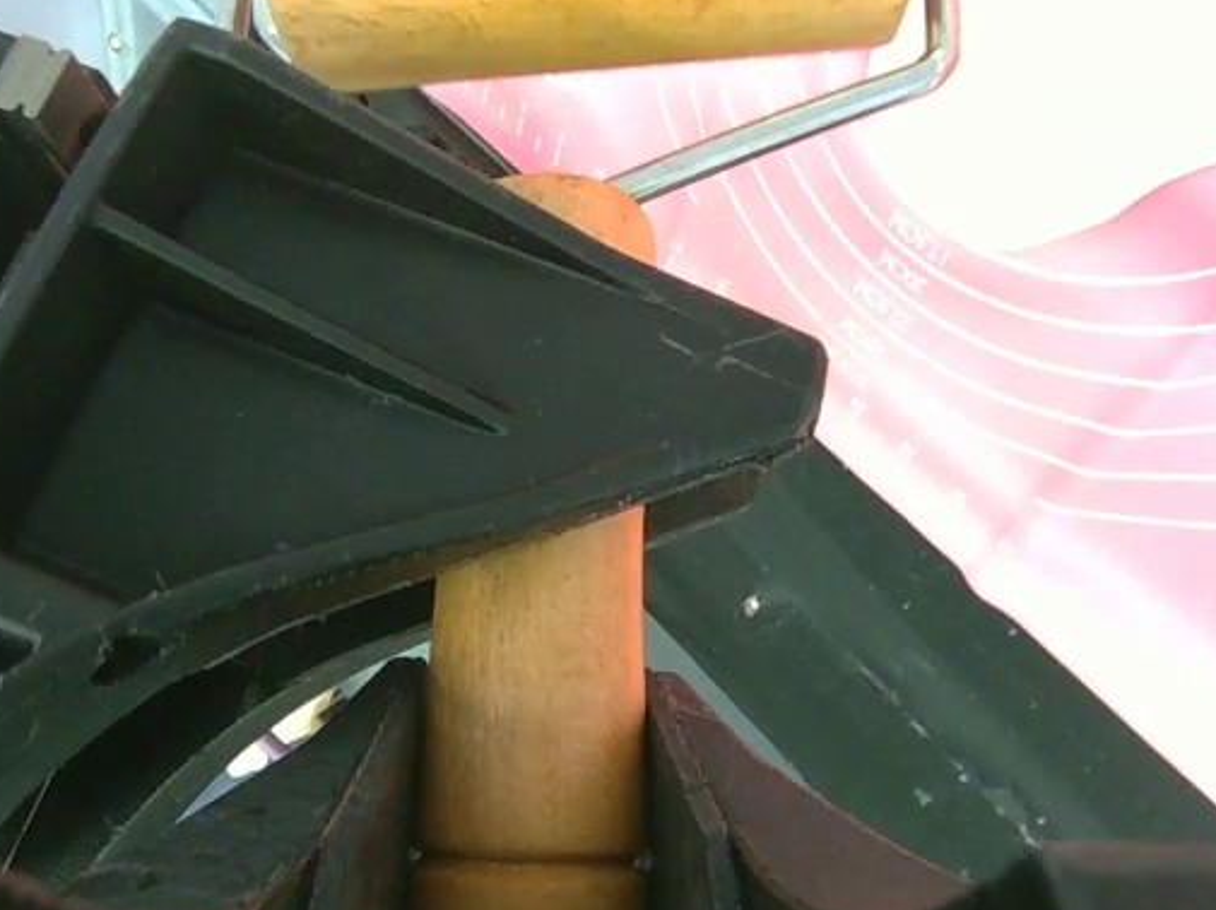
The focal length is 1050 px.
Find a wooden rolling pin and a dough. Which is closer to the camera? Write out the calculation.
Wooden rolling pin: pixel (379, 32), depth ≈ 12.1 cm
Dough: pixel (1132, 75), depth ≈ 21.1 cm
Depths: 12.1 < 21.1
Answer: wooden rolling pin
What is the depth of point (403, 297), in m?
0.117
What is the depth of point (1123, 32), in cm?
20.9
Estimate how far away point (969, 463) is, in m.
0.286
